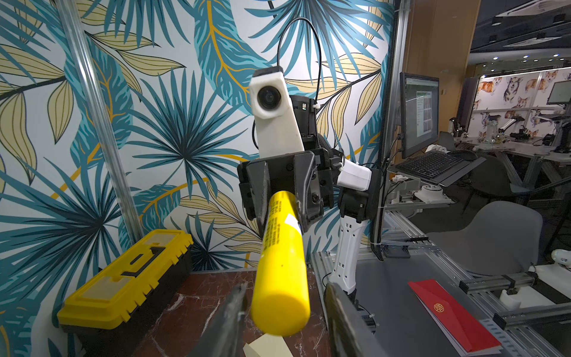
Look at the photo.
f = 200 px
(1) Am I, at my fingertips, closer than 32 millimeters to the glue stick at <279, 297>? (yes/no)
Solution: yes
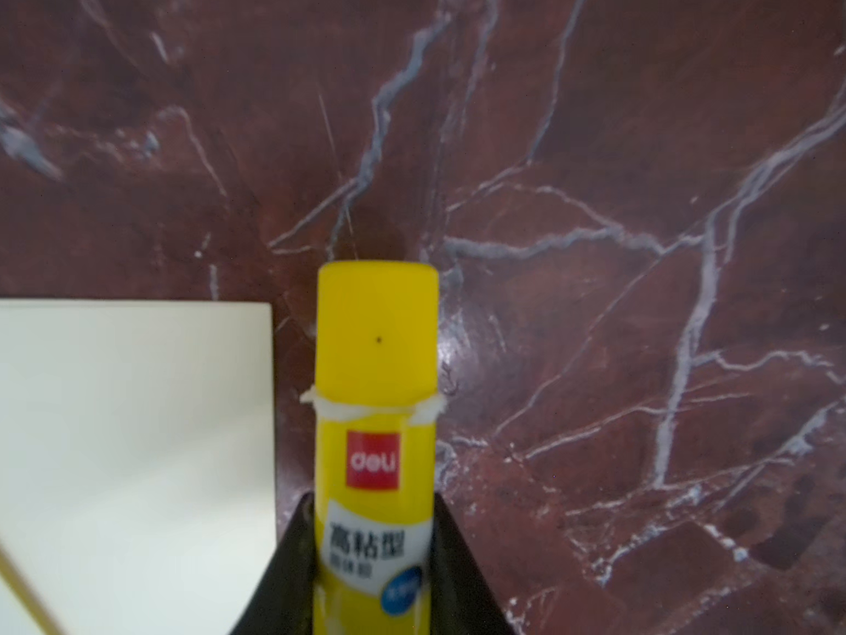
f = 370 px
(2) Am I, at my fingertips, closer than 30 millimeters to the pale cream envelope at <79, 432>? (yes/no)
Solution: no
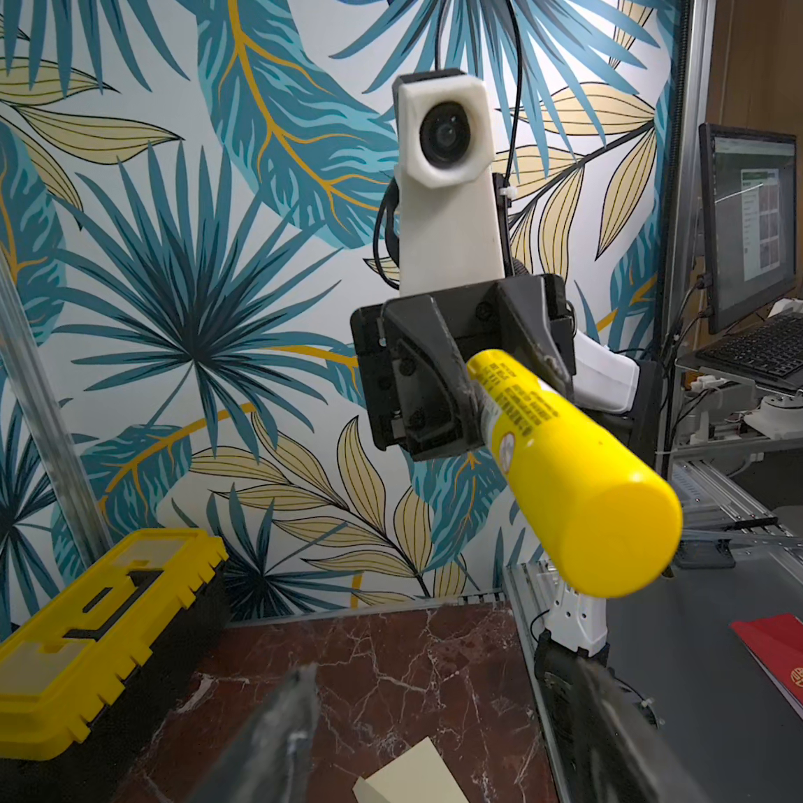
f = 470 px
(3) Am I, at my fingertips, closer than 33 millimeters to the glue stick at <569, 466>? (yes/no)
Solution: no
